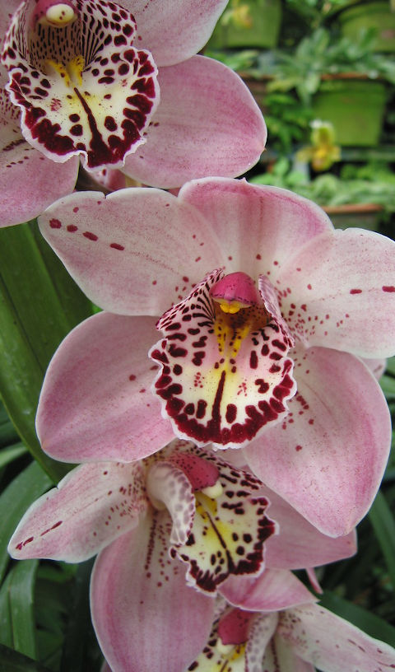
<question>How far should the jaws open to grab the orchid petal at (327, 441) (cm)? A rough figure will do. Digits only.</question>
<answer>4</answer>
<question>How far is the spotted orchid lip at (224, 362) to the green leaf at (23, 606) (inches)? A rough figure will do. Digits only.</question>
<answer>3</answer>
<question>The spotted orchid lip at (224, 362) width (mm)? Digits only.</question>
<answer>34</answer>
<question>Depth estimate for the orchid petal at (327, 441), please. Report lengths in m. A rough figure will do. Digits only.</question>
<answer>0.24</answer>
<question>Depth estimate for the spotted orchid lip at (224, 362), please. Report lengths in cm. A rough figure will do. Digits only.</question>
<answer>23</answer>
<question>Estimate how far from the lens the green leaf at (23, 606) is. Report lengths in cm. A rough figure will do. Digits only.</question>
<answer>25</answer>
